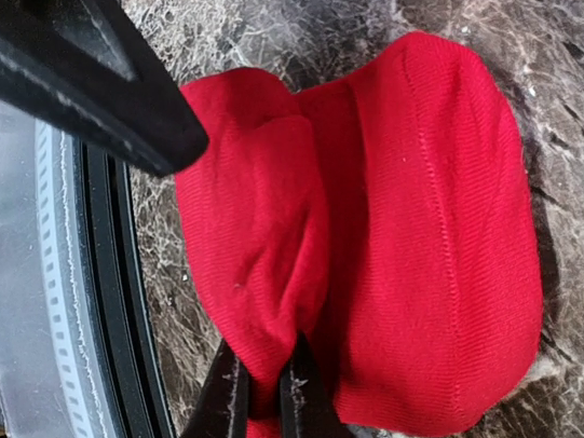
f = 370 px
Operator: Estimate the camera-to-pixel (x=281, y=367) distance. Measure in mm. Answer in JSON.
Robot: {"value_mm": 70}
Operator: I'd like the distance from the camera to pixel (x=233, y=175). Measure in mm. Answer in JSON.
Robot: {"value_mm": 73}
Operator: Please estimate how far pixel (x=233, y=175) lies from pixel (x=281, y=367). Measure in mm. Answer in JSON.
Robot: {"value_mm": 40}
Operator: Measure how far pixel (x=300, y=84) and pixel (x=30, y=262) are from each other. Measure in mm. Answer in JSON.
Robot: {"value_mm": 246}
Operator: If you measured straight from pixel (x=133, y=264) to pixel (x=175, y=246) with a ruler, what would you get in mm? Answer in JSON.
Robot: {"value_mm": 32}
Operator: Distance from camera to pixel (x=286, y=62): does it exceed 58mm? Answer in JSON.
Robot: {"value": true}
